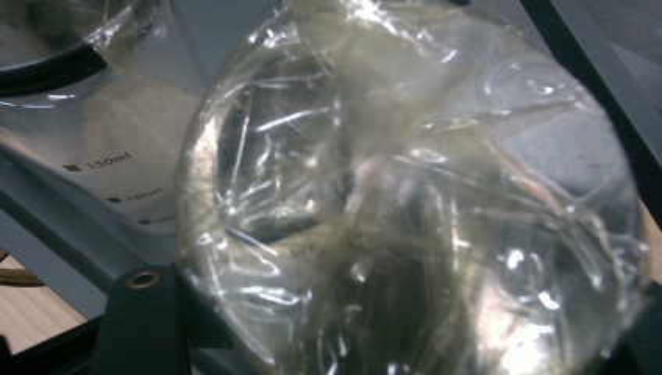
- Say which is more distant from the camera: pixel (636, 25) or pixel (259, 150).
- Farther: pixel (636, 25)
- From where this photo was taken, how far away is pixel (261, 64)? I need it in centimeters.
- About 16.4 cm.
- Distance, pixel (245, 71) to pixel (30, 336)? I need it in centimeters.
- About 23.4 cm, straight-line.
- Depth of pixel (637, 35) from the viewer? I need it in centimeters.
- It's 125.4 cm away.
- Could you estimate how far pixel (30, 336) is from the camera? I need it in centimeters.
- Depth: 22.8 cm.
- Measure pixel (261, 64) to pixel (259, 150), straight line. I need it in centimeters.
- I get 5.3 cm.
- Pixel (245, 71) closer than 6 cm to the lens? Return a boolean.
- false
